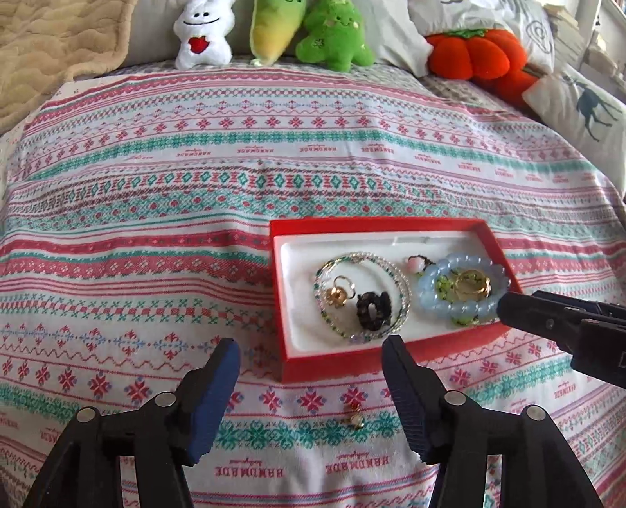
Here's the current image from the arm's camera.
How far does the white bunny at (204, 35) lie from the point of view of this shot? Round it.
33 cm
the camera and the orange pumpkin at (477, 54) more than 100 cm apart?
no
Estimate the real-world distance between the red jewelry box at (352, 366) and the small gold earring at (356, 419). Round it.
3 cm
is the small gold earring at (356, 419) further away than 6 cm from cam
yes
